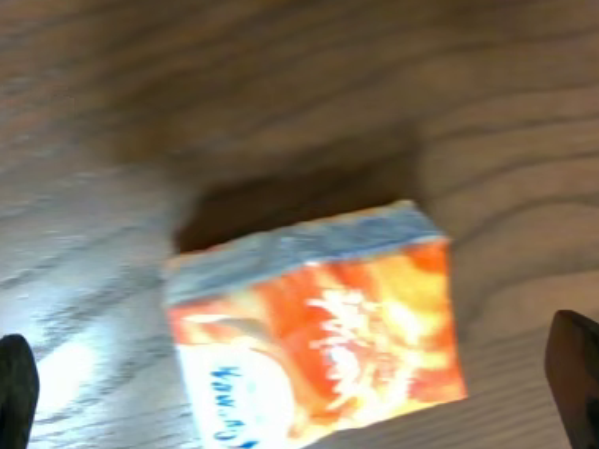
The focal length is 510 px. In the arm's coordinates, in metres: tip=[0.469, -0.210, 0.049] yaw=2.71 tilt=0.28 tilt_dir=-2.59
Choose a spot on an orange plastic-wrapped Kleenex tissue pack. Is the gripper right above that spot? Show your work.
Orange plastic-wrapped Kleenex tissue pack: at (310, 316)
Where the gripper would land: (259, 308)
Offset right in the picture ≈ 0.013 m
Offset up in the picture ≈ -0.004 m
Picture right, in the arm's axes = (cos(yaw), sin(yaw)) = (cos(2.71), sin(2.71)) = (-0.908, 0.418)
Picture up, in the arm's axes = (-sin(yaw), cos(yaw)) = (-0.418, -0.908)
Move = offset right × picture right + offset up × picture up = 0.013 × (-0.908, 0.418) + (-0.004) × (-0.418, -0.908) = (-0.010, 0.009) m
Goal = tip + move = (0.469, -0.210) + (-0.010, 0.009) = (0.459, -0.201) m
Length of the move = √((-0.010)² + 0.009²) = 0.013 m
Lined up (within 0.02 m)? 0.013 < 0.02, so yes
